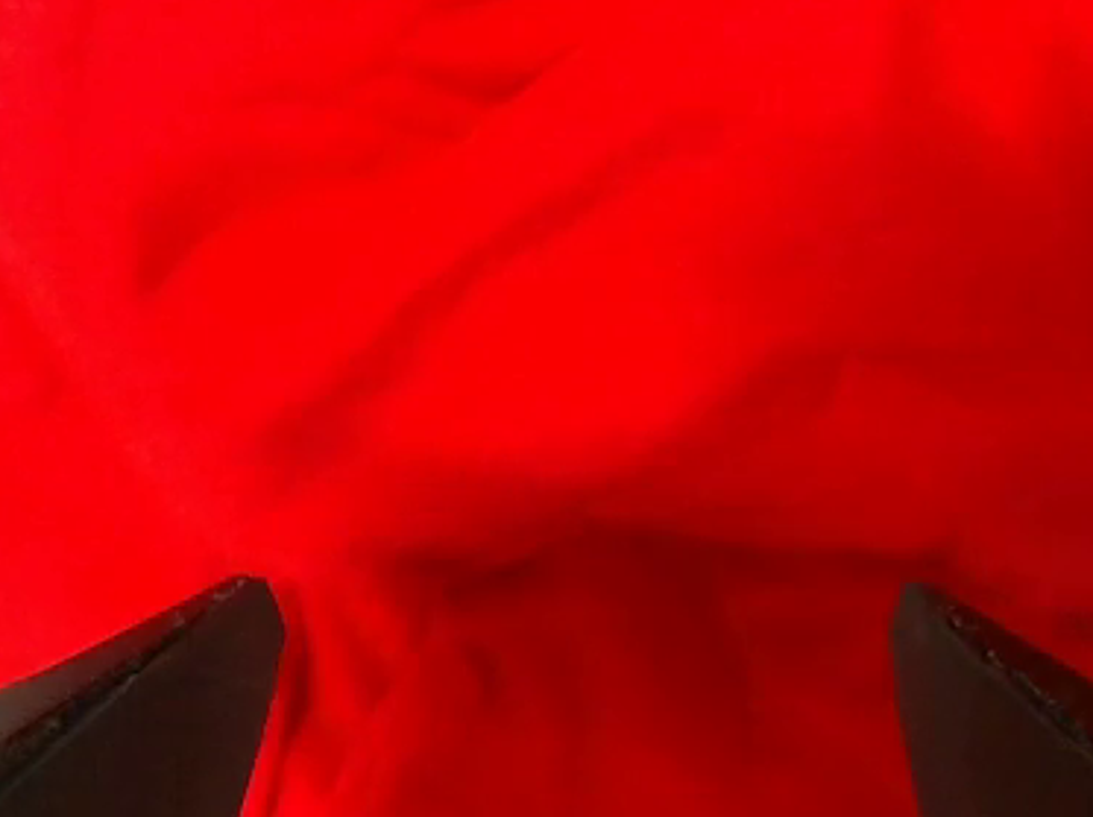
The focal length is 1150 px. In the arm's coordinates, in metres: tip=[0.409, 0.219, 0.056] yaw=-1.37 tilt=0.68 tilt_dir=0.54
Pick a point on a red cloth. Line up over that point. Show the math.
Red cloth: at (581, 218)
Where the gripper would land: (650, 536)
Offset right in the image ≈ -0.009 m
Offset up in the image ≈ 0.049 m
Image right, in the arm's axes = (cos(yaw), sin(yaw)) = (cos(-1.37), sin(-1.37)) = (0.199, -0.980)
Image up, in the arm's axes = (-sin(yaw), cos(yaw)) = (0.980, 0.199)
Move = offset right * image right + offset up * image up = -0.009 * (0.199, -0.980) + 0.049 * (0.980, 0.199) = (0.046, 0.019) m
New position = tip + move = (0.409, 0.219) + (0.046, 0.019) = (0.455, 0.238) m
Length of the move = sqrt(0.046^2 + 0.019^2) = 0.050 m
Lined up before the move (within 0.02 m)? 0.050 >= 0.02, so no
